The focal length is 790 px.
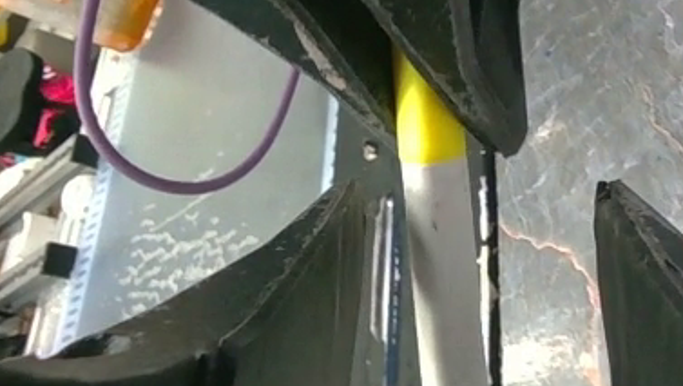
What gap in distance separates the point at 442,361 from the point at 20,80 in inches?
95.44

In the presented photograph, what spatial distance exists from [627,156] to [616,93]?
0.096 ft

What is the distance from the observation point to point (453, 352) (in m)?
0.144

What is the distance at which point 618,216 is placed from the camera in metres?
0.116

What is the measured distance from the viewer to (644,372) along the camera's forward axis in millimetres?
96

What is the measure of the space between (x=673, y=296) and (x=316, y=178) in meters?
0.387

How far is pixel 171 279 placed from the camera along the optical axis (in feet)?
1.918

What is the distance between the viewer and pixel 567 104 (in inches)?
12.72

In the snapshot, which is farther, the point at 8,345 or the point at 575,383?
the point at 8,345

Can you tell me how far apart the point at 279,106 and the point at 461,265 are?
354mm

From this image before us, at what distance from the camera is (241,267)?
105mm

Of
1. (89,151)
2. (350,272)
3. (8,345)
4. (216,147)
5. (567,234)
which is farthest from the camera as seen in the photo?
(8,345)

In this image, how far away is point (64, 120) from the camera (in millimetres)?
2633

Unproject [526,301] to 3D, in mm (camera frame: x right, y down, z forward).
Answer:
(75, 44, 315)

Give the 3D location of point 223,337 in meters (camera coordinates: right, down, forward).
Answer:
(-0.011, 0.014, 0.080)

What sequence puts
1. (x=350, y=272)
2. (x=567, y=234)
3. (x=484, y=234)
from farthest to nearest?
(x=484, y=234) > (x=567, y=234) > (x=350, y=272)

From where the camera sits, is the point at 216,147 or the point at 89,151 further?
the point at 89,151

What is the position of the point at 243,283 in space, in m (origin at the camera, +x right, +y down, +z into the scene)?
(-0.011, 0.010, 0.098)

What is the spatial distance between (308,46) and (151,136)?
23.78 inches

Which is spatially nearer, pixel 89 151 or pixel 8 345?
pixel 89 151

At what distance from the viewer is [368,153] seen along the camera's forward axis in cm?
42.2

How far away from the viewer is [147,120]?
0.728 metres

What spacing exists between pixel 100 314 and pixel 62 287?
0.349 ft
